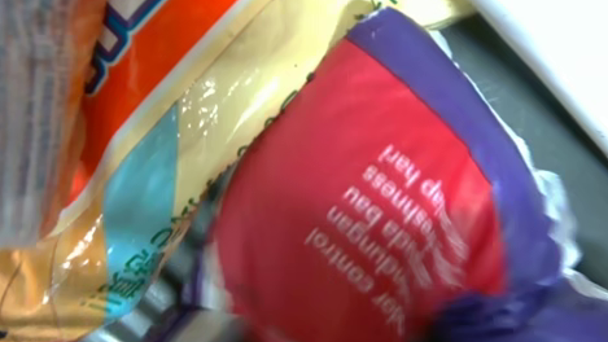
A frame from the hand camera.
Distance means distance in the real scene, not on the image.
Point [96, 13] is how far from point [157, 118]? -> 1.7 cm
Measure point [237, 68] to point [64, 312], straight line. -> 5.7 cm
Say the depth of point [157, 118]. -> 6.9 cm
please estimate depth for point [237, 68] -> 7.0 cm
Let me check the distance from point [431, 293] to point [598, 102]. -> 4.9 cm
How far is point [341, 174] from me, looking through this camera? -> 7.0 cm
